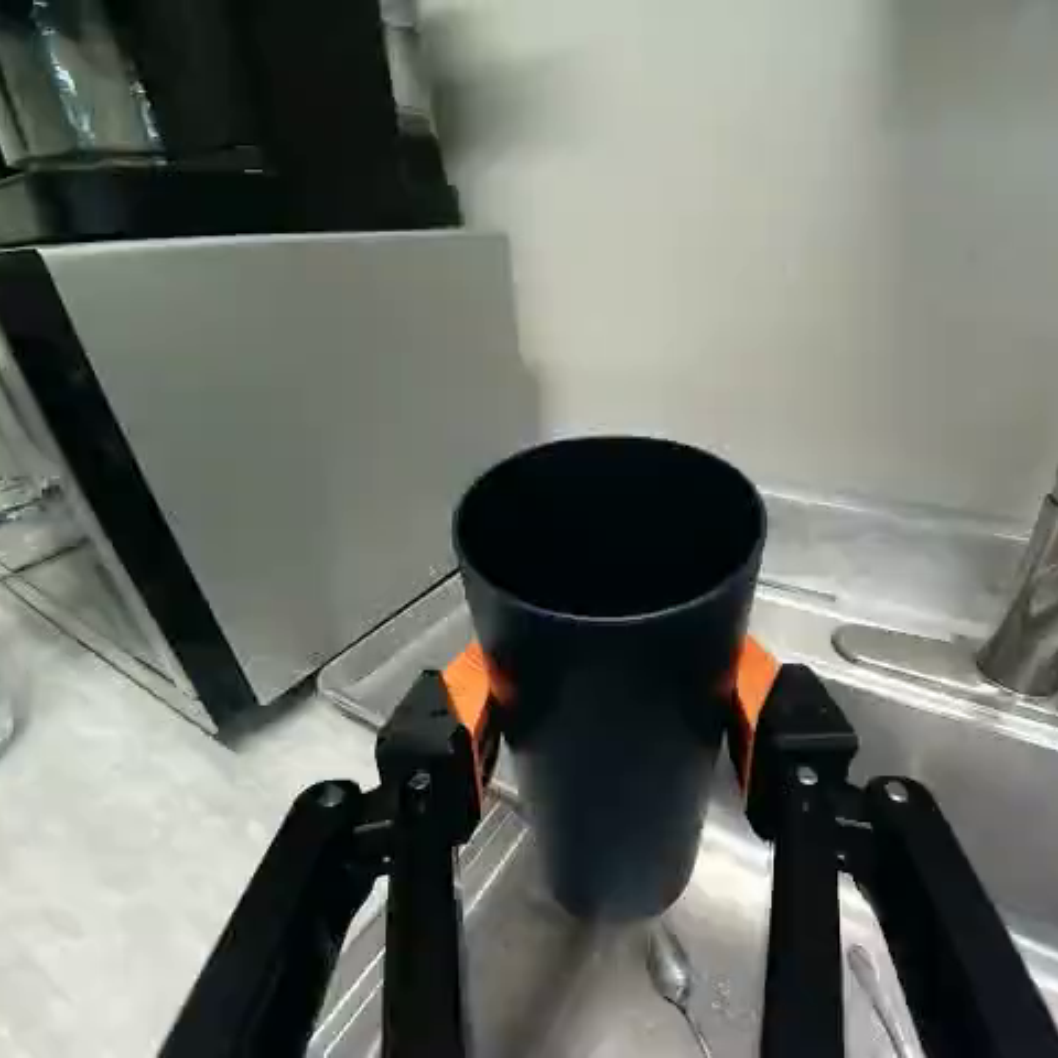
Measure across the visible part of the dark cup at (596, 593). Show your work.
Physical span ≈ 13.1 cm
Edge pixels: (544, 856), (628, 437)
Apparent span = sqrt((628 - 544)^2 + (856 - 437)^2) = 427 px
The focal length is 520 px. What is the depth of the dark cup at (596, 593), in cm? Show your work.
Distance = focal length * physical span / apparent span = 520 * 13.1 / 427 = 16.0 cm
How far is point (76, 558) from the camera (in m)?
0.536
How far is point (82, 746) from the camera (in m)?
0.381
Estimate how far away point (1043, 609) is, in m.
0.350
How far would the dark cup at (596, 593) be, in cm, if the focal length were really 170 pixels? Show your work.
Distance = focal length * physical span / apparent span = 170 * 13.1 / 427 = 5.2 cm
